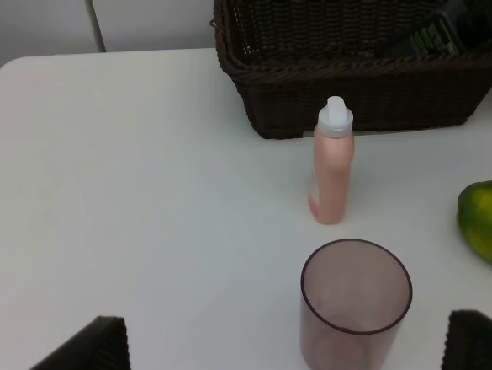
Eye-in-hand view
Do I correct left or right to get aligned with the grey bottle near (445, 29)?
right
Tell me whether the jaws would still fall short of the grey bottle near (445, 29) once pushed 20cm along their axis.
yes
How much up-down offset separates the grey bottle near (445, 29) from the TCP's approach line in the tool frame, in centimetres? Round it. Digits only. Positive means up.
4
